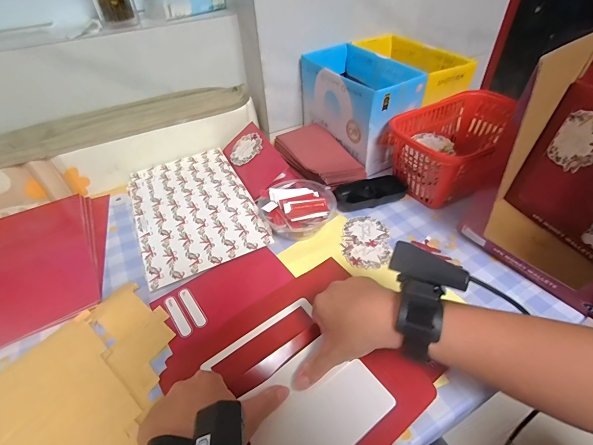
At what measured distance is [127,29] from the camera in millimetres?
596

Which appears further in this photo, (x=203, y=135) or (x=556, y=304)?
(x=203, y=135)

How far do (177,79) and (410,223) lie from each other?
0.523 metres

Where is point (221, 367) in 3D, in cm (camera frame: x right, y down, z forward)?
(-8.3, 16.0, 35.5)

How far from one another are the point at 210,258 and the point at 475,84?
1104 millimetres

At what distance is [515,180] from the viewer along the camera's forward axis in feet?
1.649

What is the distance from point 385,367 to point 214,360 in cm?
18.8

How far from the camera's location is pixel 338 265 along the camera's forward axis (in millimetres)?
449

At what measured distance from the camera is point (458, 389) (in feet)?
1.064

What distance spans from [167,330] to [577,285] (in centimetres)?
52.5

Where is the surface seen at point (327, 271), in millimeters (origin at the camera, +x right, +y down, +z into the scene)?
(43, 67, 443)

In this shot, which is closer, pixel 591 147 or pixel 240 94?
pixel 591 147

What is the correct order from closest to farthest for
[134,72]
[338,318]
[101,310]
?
1. [338,318]
2. [101,310]
3. [134,72]

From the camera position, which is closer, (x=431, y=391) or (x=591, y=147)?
(x=431, y=391)

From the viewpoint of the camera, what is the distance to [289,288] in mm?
425

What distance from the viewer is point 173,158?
630mm

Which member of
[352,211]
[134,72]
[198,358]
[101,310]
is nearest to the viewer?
[198,358]

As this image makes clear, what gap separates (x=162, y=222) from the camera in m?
0.499

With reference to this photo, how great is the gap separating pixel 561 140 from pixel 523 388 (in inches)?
13.64

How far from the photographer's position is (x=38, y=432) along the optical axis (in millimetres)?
309

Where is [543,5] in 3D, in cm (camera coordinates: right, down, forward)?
(87.5, -76.6, 113.9)

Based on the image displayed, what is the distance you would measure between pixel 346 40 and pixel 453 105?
254mm

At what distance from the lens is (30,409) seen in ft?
1.077
